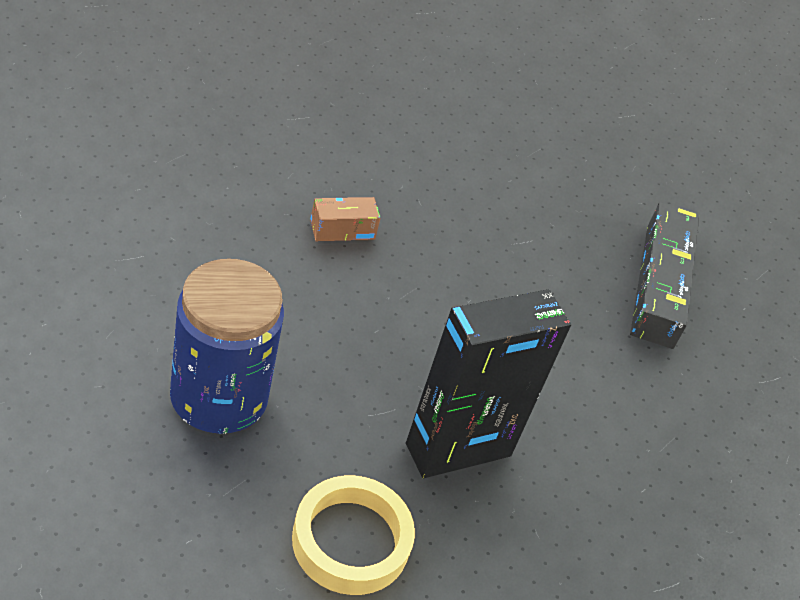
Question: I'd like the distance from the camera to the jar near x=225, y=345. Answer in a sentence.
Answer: Seen from the camera, the jar near x=225, y=345 lies at a depth of 0.96 meters.

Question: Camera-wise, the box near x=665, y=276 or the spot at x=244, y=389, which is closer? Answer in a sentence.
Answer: Checking the box near x=665, y=276 against the spot at x=244, y=389, the one with less depth is the spot at x=244, y=389.

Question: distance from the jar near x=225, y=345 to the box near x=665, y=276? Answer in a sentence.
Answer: A straight line from the jar near x=225, y=345 to the box near x=665, y=276 would be 0.51 meters long.

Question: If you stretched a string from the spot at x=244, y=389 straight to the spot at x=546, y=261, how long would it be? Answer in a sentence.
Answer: A string stretched from the spot at x=244, y=389 to the spot at x=546, y=261 would measure 0.42 meters.

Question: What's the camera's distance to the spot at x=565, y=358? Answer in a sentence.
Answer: Looking through the camera, the spot at x=565, y=358 is about 1.20 meters away.

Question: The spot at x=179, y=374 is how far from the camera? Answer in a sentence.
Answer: The range from the camera to the spot at x=179, y=374 is 1.02 meters.

